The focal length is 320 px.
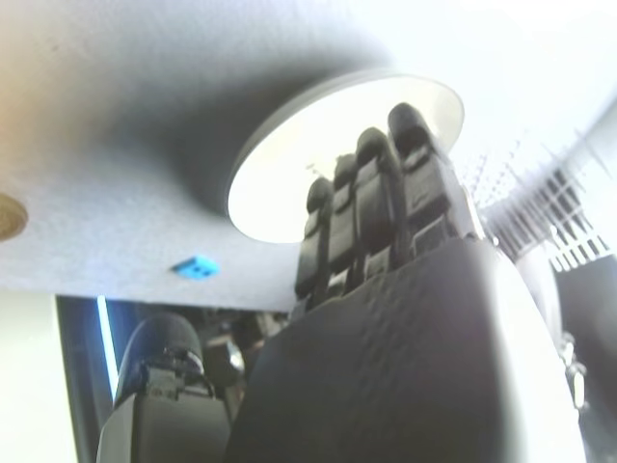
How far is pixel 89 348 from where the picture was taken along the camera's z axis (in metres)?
0.48

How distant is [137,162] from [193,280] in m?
0.20

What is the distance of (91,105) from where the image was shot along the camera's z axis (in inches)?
5.66

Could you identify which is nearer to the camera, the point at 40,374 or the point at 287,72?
the point at 287,72

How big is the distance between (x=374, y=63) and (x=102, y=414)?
1.842ft

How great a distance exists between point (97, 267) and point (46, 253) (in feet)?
0.15

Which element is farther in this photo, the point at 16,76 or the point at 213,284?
the point at 213,284

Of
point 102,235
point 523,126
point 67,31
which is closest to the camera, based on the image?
point 67,31

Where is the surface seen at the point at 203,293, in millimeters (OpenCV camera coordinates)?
(-164, 61, 411)

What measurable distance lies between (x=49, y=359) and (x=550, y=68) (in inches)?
26.53

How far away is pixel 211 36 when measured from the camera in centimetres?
13.8

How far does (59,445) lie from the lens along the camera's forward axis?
39.3cm

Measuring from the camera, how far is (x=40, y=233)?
0.20 meters

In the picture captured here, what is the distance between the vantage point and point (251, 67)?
0.16m

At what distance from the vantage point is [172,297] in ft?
1.26

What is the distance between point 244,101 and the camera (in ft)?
0.58

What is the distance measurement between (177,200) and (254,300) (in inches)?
13.22

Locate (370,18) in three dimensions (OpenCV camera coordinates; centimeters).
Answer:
(2.1, -11.7, 16.1)

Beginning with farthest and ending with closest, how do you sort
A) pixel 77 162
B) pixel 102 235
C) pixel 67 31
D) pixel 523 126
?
pixel 523 126 > pixel 102 235 > pixel 77 162 > pixel 67 31

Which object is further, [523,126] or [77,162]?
[523,126]

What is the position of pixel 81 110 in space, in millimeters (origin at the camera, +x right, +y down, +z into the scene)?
(-115, -63, 144)

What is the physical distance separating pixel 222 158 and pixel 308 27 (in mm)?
95

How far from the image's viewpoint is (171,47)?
13.6 cm
